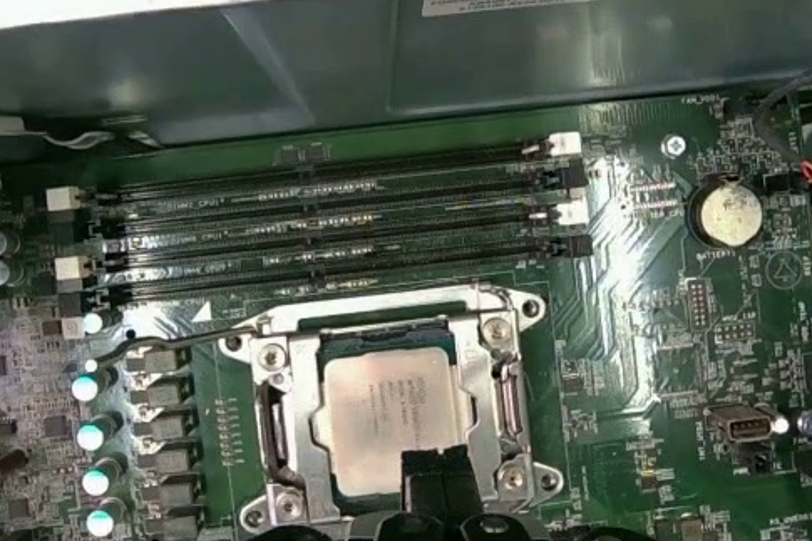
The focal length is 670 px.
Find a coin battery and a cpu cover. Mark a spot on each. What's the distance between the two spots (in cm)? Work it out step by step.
Coin battery: at (729, 213), depth ≈ 20.8 cm
Cpu cover: at (273, 422), depth ≈ 20.5 cm
Offset across the image ≈ 15.7 cm
Depth offset = 20.8 - 20.5 = 0.3 cm
Straight-line distance = √(offset across the image² + depth offset²) = √(15.7² + 0.3²) = 15.7 cm
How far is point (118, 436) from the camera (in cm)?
20.7
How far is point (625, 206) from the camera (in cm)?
21.3
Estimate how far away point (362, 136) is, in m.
0.209
